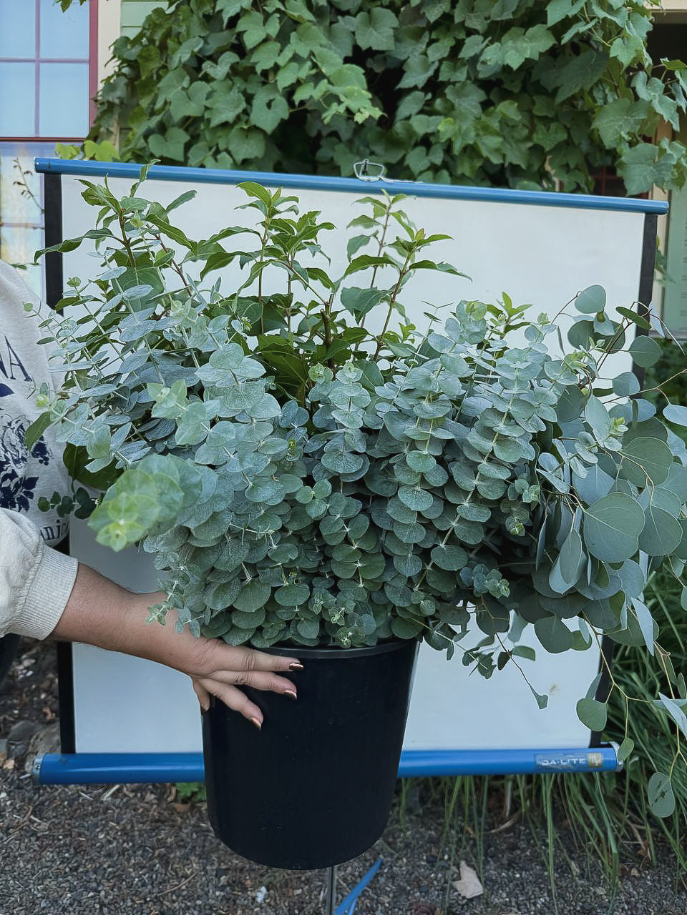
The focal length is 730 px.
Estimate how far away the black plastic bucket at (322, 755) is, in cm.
72.5
